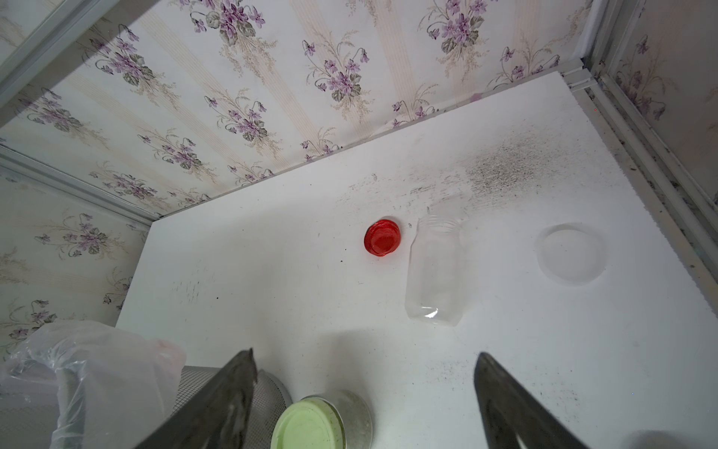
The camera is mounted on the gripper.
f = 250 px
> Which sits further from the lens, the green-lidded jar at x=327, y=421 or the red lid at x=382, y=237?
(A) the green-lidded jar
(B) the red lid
(B) the red lid
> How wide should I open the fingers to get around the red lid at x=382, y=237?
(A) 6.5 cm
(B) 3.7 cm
(A) 6.5 cm
